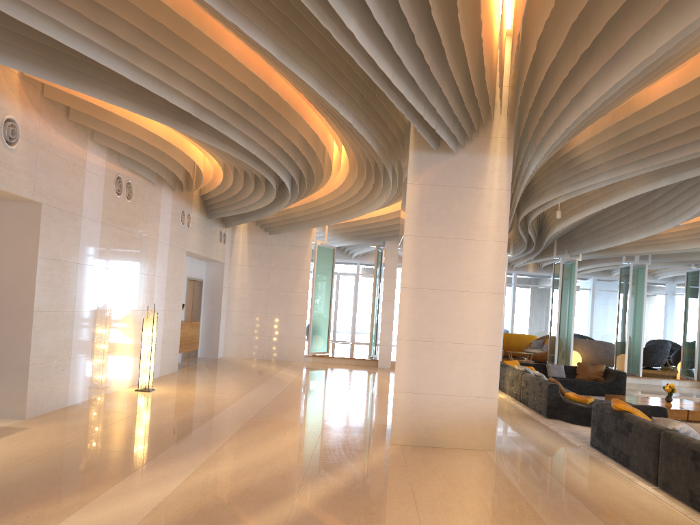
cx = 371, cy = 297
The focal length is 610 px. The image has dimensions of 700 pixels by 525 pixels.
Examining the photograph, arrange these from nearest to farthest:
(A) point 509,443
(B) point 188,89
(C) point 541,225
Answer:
(B) point 188,89, (A) point 509,443, (C) point 541,225

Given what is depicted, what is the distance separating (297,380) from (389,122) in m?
7.04

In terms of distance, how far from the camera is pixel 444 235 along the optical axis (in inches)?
286

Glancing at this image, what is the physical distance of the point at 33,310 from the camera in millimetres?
7253

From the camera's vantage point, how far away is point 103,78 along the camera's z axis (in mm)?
5968

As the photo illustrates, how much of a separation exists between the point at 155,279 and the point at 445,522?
8.35 m

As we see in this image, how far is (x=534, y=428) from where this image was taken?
894cm

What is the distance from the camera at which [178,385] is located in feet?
35.6

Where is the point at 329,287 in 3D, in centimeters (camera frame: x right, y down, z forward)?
(-123, -30, 1788)

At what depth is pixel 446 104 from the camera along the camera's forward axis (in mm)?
6308

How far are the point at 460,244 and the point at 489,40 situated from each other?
229 centimetres

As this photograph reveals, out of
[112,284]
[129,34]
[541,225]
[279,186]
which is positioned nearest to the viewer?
[129,34]

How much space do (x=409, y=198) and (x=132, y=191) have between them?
5.16 m

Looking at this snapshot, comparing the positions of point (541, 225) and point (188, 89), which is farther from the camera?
point (541, 225)

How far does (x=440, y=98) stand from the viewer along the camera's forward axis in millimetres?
6082

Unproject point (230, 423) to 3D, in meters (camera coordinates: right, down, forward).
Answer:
(-1.81, 1.63, 7.83)

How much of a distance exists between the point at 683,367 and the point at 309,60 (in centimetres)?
1660

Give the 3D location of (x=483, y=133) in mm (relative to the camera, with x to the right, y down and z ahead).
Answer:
(1356, -1972, 7297)

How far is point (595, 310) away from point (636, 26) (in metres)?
21.8

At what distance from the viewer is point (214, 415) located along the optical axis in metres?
8.27

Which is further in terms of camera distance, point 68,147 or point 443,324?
point 68,147

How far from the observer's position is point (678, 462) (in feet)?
18.3

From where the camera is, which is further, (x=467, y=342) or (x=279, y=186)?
(x=279, y=186)
